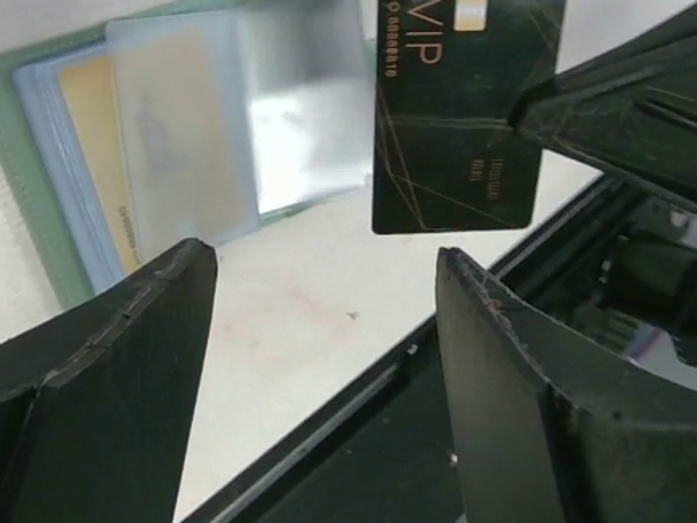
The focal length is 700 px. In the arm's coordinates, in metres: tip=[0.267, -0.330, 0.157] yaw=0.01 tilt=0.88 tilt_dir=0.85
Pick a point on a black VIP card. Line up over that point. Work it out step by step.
Black VIP card: at (470, 26)
Spot straight below the gripper: (92, 141)
Gap right in the picture ≈ 0.071 m
Gap up in the picture ≈ 0.044 m
Picture right, in the arm's axes = (cos(yaw), sin(yaw)) = (cos(0.01), sin(0.01)) = (1.000, 0.010)
Picture up, in the arm's axes = (-sin(yaw), cos(yaw)) = (-0.010, 1.000)
Move = gap right * picture right + gap up * picture up = 0.071 * (1.000, 0.010) + 0.044 * (-0.010, 1.000) = (0.071, 0.045) m
Goal = tip + move = (0.267, -0.330) + (0.071, 0.045) = (0.338, -0.285) m
Distance to move = sqrt(0.071^2 + 0.045^2) = 0.084 m
Lined up already (within 0.02 m)? 0.084 >= 0.02, so no
